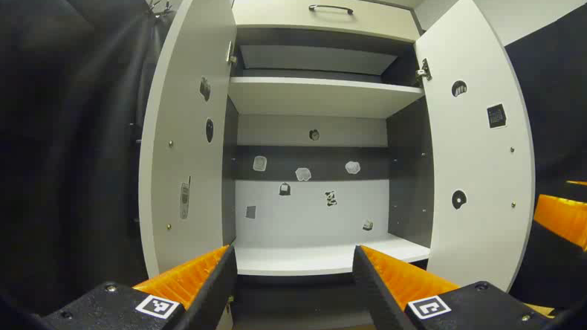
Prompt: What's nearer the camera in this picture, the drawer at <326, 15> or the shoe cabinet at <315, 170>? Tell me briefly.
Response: The drawer.

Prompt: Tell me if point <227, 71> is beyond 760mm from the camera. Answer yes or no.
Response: No

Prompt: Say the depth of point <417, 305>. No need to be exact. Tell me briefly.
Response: It's roughly 68mm from the lens.

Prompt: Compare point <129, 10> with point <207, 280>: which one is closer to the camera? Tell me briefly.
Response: The closer one is point <207, 280>.

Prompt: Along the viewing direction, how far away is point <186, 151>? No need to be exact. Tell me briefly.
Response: Depth: 255mm.

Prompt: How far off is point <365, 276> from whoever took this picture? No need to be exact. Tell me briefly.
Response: Approximately 121mm.

